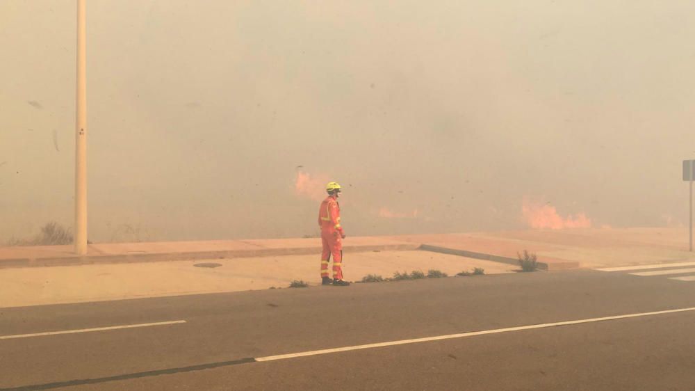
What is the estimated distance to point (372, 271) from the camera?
48.9 ft

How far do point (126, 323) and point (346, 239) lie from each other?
1270 centimetres

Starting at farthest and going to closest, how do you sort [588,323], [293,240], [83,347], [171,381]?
[293,240], [588,323], [83,347], [171,381]

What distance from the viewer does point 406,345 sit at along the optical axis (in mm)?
7445

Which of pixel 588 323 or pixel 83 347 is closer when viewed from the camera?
pixel 83 347

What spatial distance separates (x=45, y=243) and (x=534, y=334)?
47.9 ft

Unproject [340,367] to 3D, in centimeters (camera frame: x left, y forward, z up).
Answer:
(6, 647, -169)

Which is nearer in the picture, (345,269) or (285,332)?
(285,332)

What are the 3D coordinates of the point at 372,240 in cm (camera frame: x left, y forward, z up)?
(-81, 2095, -143)

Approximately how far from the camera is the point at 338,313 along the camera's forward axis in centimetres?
940

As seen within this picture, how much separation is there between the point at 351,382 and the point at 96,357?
107 inches

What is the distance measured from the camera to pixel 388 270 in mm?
15195

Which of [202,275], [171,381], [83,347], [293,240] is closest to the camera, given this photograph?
[171,381]

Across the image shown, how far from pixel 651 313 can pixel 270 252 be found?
33.5ft

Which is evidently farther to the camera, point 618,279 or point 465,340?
point 618,279

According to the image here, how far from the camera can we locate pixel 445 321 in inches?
350

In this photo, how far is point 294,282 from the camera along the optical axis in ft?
40.7

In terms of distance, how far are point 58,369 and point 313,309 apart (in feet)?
13.4

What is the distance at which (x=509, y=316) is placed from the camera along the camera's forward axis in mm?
9359

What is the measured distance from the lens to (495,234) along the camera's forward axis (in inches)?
984

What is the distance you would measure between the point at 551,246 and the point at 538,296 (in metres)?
9.97

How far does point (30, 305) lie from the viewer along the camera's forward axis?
9984 mm

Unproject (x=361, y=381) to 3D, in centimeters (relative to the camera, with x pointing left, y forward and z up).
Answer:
(-13, 600, -169)
